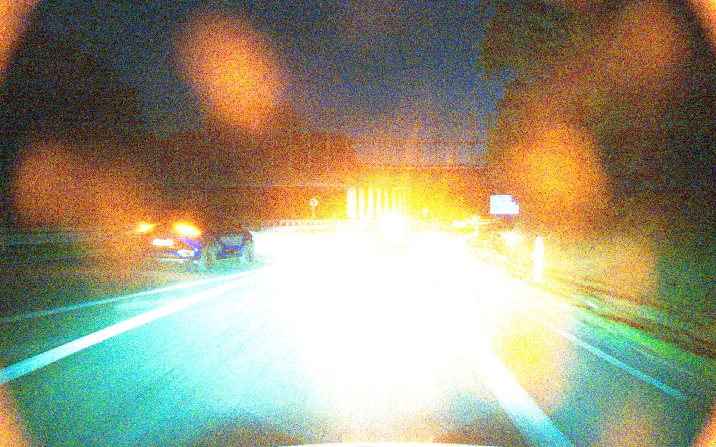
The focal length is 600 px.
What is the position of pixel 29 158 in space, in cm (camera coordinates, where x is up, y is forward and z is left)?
(432, 4473, 2486)

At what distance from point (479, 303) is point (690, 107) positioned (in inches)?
358

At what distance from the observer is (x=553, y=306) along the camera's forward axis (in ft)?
36.6

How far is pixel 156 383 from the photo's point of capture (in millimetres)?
5480

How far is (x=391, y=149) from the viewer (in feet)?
218

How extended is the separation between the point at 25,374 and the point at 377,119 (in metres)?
62.0

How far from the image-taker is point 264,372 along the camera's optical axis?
20.6 feet

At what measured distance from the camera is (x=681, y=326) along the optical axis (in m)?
9.75

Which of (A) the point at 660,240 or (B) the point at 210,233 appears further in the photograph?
(A) the point at 660,240

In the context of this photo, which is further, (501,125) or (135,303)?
(501,125)

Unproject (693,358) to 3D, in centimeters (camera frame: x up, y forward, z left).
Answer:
(-146, 667, -365)

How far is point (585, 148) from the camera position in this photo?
62.7 feet

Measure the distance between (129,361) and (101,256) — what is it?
16.2 m

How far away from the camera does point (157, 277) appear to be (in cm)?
1479

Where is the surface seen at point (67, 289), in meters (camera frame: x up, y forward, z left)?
(-1.34, 12.04, 5.94)

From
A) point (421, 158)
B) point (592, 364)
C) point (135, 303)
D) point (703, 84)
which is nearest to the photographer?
point (592, 364)

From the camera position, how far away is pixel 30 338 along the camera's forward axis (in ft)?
24.0

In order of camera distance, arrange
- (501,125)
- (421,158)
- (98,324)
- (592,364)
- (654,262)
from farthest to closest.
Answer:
(421,158) → (501,125) → (654,262) → (98,324) → (592,364)

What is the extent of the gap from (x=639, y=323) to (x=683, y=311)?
8.77 ft

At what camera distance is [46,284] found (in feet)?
42.7

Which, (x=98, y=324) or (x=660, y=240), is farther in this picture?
(x=660, y=240)

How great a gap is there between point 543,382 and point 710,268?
11.3 metres

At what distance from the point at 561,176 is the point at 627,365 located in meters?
14.7
